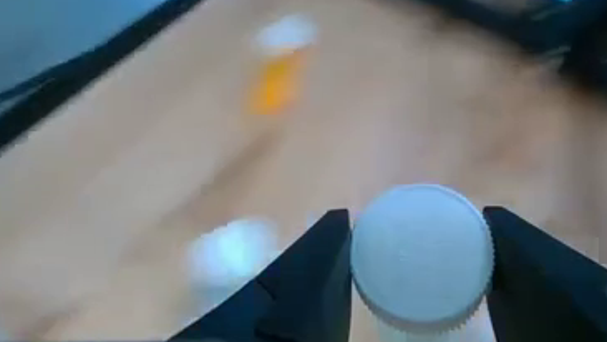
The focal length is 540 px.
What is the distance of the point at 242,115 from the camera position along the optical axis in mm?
388

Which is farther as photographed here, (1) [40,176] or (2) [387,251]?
(1) [40,176]

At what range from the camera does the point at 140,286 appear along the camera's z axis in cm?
29.0

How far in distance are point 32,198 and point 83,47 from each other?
143 mm

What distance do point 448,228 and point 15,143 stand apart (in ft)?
1.010

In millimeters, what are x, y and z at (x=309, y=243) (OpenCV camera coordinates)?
(1, 12, 89)

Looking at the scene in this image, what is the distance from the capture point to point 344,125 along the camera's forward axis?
405 millimetres

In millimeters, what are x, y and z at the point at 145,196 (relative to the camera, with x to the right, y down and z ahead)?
(-90, 14, 326)

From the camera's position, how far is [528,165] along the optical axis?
420 mm

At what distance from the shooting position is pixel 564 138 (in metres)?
0.454

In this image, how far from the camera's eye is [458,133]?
42.6 cm

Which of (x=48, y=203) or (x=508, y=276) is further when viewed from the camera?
(x=48, y=203)

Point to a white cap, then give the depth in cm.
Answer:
[422, 251], 9.1 cm

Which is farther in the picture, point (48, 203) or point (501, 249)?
point (48, 203)

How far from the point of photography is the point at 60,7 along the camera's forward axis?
0.441 m

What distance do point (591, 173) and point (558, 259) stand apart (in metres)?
0.408

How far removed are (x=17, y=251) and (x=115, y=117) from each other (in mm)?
106

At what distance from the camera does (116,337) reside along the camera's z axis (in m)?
0.271
